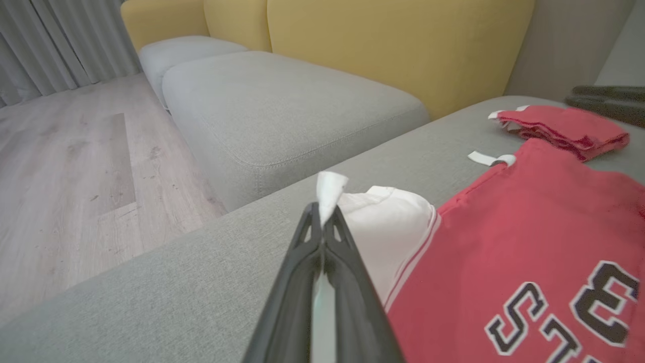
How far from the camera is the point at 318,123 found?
545mm

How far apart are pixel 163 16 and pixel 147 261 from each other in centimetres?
250.4

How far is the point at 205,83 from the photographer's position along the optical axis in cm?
82.1

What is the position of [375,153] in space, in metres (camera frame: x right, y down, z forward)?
(0.090, -0.067, 0.421)

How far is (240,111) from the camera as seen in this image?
2.007ft

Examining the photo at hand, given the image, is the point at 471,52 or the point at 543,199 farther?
the point at 471,52

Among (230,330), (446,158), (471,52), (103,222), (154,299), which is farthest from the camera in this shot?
(103,222)

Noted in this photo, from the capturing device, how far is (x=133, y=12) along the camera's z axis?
1852mm

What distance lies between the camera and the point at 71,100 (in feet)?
6.765

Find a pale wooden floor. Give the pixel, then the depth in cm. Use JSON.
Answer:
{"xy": [65, 166], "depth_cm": 116.6}

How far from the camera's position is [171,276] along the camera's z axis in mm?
247

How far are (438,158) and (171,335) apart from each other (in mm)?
381

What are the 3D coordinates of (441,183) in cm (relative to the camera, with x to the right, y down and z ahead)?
(15.2, -1.1, 31.3)

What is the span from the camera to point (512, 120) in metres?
0.382

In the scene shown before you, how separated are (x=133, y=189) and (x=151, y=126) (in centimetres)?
68.0

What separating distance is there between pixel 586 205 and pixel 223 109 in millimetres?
712

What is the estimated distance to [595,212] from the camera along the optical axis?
0.253 m

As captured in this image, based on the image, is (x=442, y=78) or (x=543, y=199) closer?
(x=543, y=199)
